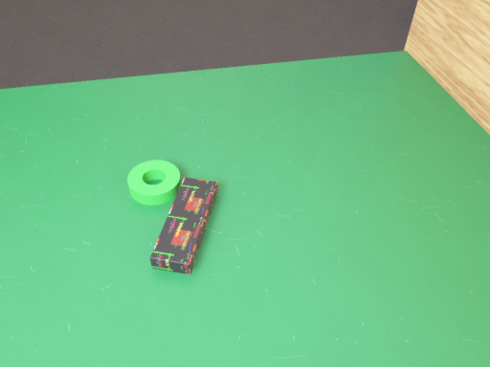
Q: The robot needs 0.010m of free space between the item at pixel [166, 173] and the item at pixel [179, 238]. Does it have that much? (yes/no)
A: no
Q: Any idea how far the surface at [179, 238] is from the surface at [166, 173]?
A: 0.122m
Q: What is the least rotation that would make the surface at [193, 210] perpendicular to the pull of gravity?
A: 0 degrees
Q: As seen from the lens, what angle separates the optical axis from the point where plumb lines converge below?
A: 46 degrees
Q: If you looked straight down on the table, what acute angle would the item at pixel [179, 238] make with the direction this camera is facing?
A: 10 degrees
